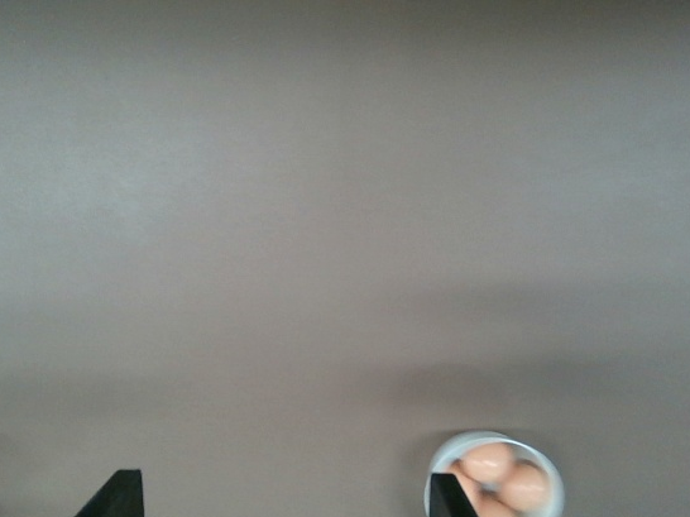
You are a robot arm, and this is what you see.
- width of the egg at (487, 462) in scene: 47 millimeters.
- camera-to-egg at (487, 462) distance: 435 millimeters.
